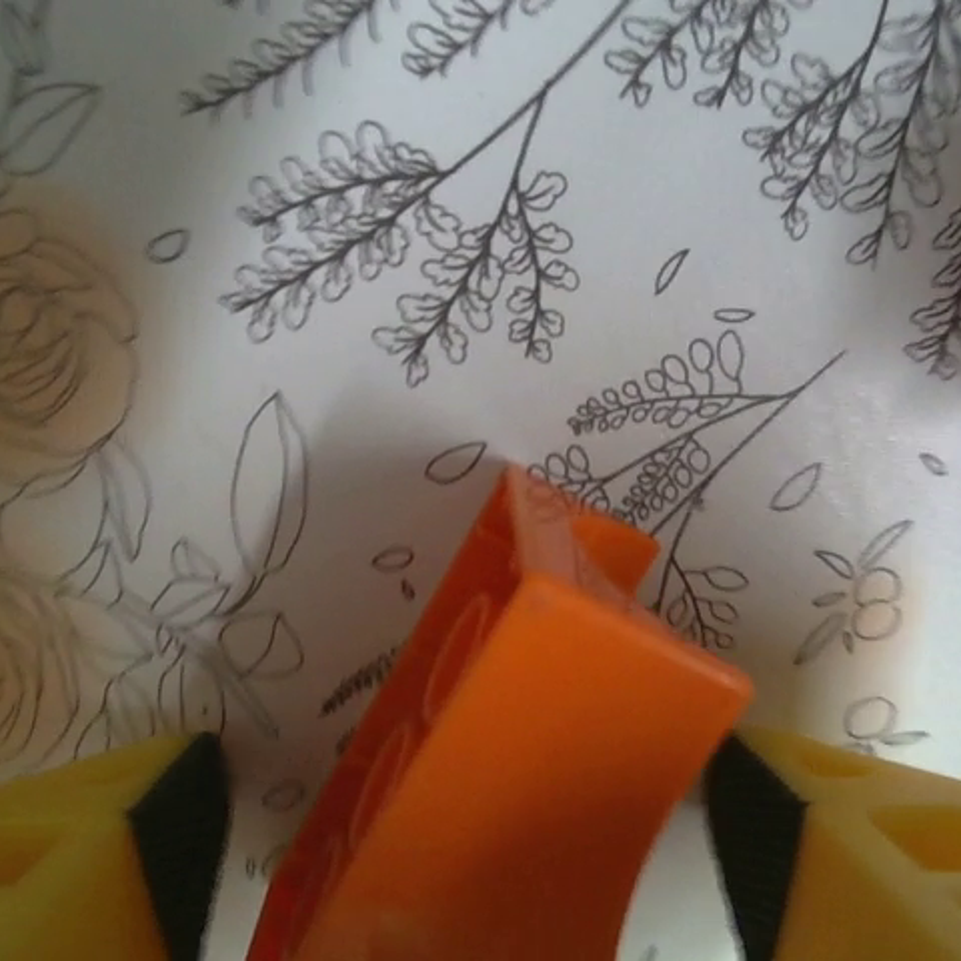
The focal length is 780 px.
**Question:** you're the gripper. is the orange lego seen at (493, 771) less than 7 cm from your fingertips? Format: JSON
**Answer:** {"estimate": true}

